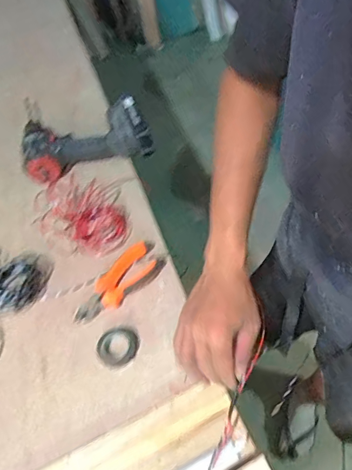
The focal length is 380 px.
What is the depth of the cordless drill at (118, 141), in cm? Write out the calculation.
Opposite edges: (22, 156), (148, 125)
Physical size across the line of sight ≈ 24.4 cm
Size in pixels = √((148 − 22)² + (156 − 125)²) = 130 px
Depth = focal length × physical size / size in pixels = 380 × 24.4 / 130 = 71.3 cm
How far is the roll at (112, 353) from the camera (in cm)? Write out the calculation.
Opposite edges: (96, 346), (139, 346)
Physical size across the line of sight ≈ 6.1 cm
Size in pixels = 139 − 96 = 43 px
Depth = focal length × physical size / size in pixels = 380 × 6.1 / 43 = 53.9 cm
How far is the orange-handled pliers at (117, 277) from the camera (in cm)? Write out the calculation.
Opposite edges: (74, 315), (153, 246)
Physical size across the line of sight ≈ 16.3 cm
Size in pixels = √((153 − 74)² + (315 − 246)²) = 105 px
Depth = focal length × physical size / size in pixels = 380 × 16.3 / 105 = 59.0 cm
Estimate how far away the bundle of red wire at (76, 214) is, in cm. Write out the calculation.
Opposite edges: (33, 221), (130, 221)
Physical size across the line of sight ≈ 16.3 cm
Size in pixels = 130 − 33 = 97 px
Depth = focal length × physical size / size in pixels = 380 × 16.3 / 97 = 63.9 cm
